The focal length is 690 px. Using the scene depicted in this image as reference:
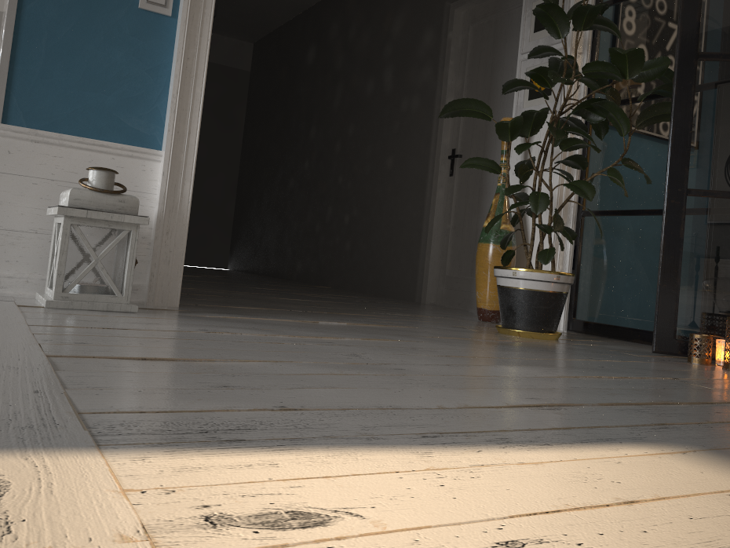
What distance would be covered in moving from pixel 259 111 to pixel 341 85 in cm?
222

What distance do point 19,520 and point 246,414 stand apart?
1.55 ft

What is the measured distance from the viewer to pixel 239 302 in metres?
3.34

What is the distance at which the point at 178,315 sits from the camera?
2.42 meters

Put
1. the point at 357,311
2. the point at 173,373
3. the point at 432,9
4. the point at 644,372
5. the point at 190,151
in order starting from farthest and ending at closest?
the point at 432,9
the point at 357,311
the point at 190,151
the point at 644,372
the point at 173,373

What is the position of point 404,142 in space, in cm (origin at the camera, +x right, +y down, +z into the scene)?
(32, -106, 554)

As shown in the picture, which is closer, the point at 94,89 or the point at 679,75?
the point at 94,89

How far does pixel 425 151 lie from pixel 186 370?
13.6 ft

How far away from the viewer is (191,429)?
93 centimetres

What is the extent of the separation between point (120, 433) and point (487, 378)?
39.5 inches

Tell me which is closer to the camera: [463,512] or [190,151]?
[463,512]

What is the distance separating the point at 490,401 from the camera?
135 centimetres

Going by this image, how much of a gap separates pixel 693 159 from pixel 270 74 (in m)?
6.45

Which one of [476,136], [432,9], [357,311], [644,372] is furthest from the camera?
[432,9]

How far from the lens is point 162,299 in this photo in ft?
8.86

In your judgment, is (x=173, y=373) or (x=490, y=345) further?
(x=490, y=345)

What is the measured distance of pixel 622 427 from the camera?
1246 millimetres

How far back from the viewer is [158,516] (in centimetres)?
63

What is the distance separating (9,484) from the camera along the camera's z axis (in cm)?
66

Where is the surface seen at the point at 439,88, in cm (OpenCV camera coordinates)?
(57, -141, 520)

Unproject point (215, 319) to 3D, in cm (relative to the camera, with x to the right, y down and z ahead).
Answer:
(-51, 15, 241)

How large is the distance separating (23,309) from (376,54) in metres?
4.60

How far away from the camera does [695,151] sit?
2.72 meters
